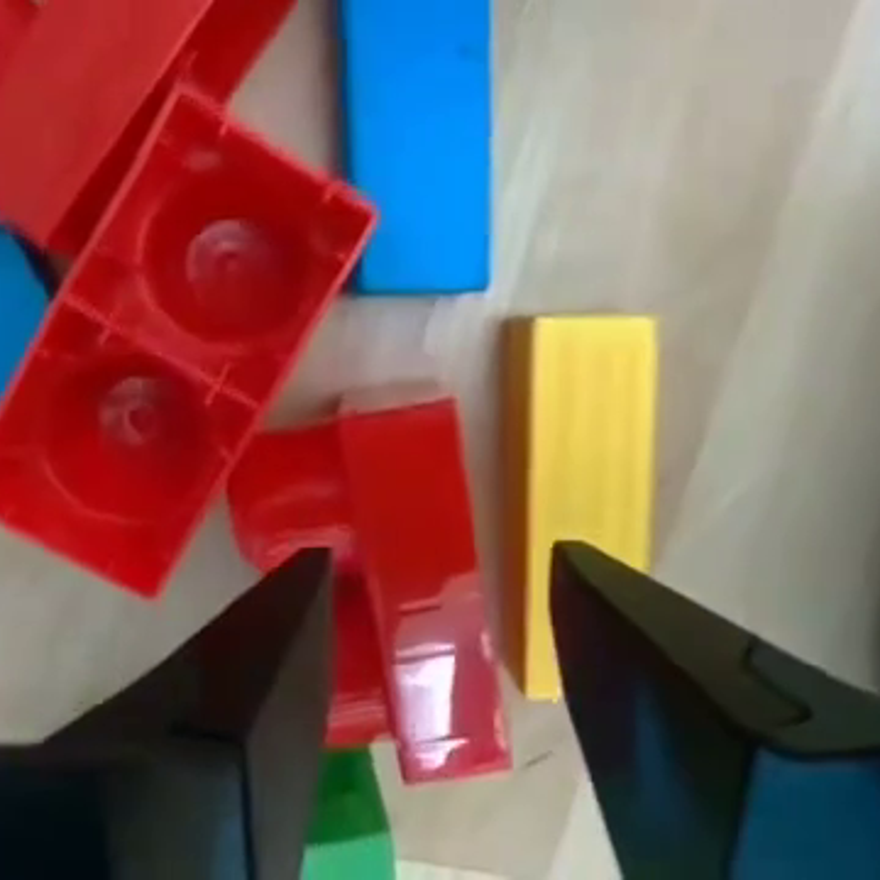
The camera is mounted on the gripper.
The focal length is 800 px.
If the camera swivels sideways, in which direction, left or right, is the yellow bar at (583, 492) lost before it is ever centred?
Answer: left
To pan the camera from the yellow bar at (583, 492) toward the small red brick at (407, 587), which way should it turn, right or left?
Answer: left
